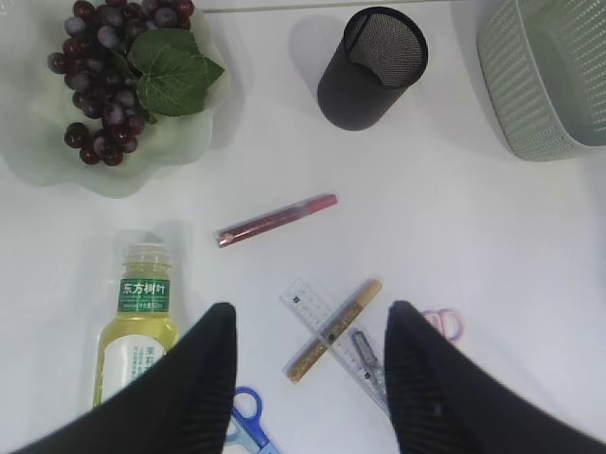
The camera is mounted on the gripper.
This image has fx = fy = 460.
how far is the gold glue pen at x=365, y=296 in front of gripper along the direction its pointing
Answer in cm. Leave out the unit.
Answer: 30.9
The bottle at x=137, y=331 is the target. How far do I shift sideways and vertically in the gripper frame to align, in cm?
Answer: left by 13.5 and down by 14.9
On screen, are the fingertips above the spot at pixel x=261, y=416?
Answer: yes
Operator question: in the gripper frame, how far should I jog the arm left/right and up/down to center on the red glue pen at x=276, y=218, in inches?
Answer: left by 1.3 and down by 4.0
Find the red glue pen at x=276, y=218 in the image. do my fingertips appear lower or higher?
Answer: lower
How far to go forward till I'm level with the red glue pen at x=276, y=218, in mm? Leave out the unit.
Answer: 334
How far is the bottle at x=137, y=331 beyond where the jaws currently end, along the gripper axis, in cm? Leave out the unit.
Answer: 21.1
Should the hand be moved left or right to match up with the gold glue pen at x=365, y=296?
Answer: right
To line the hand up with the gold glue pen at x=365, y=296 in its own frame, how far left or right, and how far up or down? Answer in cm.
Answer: right by 5.8 and down by 17.7
